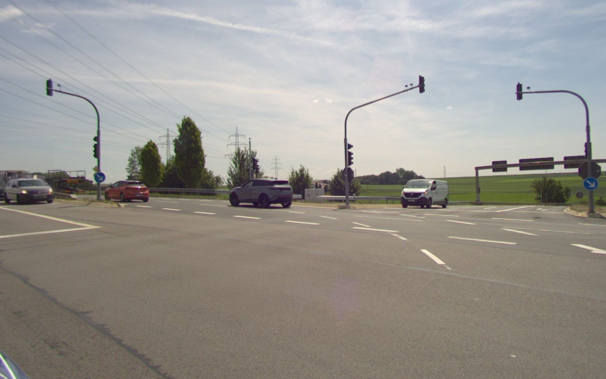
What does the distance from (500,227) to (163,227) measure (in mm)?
11012

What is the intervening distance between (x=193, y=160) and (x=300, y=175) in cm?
1793

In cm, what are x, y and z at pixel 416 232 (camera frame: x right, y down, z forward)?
(324, 119, 1115)

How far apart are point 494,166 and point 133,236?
63.5 m

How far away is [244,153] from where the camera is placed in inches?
1677

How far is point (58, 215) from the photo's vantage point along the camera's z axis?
57.6ft

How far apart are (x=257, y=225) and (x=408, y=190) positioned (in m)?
15.1

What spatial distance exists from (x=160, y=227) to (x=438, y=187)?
1956cm

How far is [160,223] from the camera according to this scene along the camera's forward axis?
14.0 m

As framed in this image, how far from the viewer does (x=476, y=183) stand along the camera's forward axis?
6396 centimetres

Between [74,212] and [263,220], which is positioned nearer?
[263,220]

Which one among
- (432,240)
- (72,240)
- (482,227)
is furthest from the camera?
(482,227)

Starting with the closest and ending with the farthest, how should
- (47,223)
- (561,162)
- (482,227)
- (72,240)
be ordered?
(72,240), (482,227), (47,223), (561,162)

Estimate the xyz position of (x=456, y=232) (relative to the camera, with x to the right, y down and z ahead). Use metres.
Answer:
(4.37, 1.20, 11.06)

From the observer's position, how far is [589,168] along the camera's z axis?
54.8m

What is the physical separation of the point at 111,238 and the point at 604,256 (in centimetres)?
1105

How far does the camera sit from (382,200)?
39.9 meters

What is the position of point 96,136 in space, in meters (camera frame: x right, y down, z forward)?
(-11.90, -2.98, 23.04)

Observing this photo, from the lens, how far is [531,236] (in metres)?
10.2

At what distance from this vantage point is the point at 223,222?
14.1 metres

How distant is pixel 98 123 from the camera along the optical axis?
23122mm

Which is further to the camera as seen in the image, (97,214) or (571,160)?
(571,160)

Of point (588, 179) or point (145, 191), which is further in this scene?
point (145, 191)
